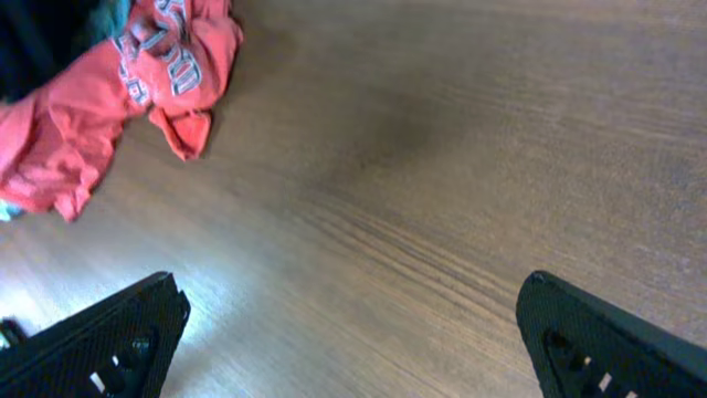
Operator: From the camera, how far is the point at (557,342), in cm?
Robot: about 8 cm
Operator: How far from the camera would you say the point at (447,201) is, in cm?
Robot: about 32 cm
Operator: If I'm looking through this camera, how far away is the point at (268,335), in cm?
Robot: about 36 cm
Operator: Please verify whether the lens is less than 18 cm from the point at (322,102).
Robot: no
